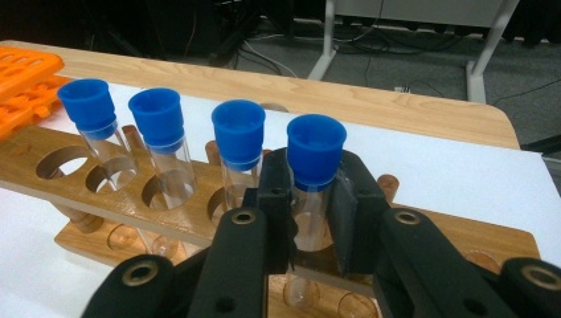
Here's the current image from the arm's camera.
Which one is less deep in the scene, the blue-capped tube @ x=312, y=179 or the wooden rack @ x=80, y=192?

The blue-capped tube

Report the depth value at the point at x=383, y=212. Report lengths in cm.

About 7.3 cm

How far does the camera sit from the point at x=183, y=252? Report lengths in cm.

About 17.5 cm

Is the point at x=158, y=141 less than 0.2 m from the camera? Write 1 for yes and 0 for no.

1

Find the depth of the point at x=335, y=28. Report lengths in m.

About 1.918 m

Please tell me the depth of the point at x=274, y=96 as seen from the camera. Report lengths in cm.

About 35.1 cm

